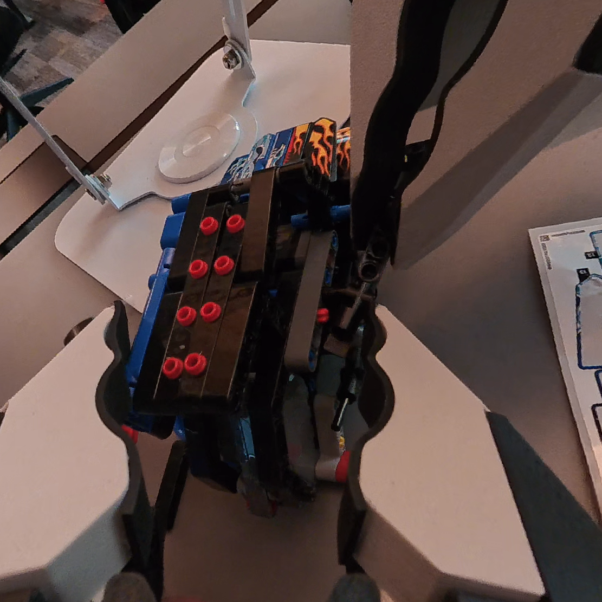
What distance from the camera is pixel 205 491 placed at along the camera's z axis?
0.18 meters

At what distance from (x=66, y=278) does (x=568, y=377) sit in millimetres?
294

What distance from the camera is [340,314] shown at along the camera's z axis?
14.0 cm

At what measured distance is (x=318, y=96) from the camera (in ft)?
1.00

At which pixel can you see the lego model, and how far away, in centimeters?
(220,316), 11.7 centimeters

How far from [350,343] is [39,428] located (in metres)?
0.09

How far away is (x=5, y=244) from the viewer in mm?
352

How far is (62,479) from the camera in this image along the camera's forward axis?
6.7cm

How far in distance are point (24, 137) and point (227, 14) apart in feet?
0.92

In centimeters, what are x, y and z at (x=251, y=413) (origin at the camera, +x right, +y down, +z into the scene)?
(-1.5, 3.4, 12.4)

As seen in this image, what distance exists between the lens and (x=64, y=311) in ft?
0.91

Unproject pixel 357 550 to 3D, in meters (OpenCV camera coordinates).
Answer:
(0.009, 0.042, 0.070)

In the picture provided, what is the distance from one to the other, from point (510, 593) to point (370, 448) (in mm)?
29

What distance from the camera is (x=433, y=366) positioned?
0.10m

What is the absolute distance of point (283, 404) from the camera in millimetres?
132
